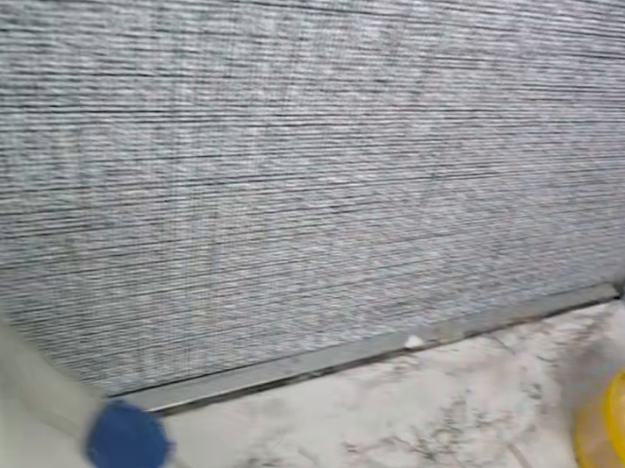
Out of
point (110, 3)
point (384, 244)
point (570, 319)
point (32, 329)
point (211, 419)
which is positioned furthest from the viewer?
point (570, 319)

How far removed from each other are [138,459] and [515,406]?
1.495 feet

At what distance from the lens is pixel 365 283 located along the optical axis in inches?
23.19

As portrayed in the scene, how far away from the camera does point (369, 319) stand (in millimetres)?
628

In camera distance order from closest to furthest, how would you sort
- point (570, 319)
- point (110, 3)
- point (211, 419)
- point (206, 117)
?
1. point (110, 3)
2. point (206, 117)
3. point (211, 419)
4. point (570, 319)

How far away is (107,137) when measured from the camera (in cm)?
39.0

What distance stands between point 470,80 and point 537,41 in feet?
0.199

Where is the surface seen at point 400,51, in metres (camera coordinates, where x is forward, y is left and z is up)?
(0.435, -0.065, 0.114)

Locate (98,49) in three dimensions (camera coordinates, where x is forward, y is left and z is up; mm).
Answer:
(356, 111, 88)

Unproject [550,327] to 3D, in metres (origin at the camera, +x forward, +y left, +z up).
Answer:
(0.690, -0.295, -0.108)

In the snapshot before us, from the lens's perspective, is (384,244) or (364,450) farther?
(384,244)

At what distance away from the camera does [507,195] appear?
0.595 meters

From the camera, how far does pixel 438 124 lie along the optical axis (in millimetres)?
493

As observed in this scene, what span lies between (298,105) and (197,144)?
0.240 ft

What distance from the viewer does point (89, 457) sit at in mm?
266

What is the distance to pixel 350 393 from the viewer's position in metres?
0.553

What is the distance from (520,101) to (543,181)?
0.401 feet

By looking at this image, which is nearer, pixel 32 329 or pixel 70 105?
pixel 70 105

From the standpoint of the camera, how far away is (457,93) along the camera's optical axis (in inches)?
18.97

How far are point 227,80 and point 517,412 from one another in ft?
1.377

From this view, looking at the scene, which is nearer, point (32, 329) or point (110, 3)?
point (110, 3)

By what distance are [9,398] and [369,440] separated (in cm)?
32.6

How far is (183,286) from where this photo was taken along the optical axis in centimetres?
49.3
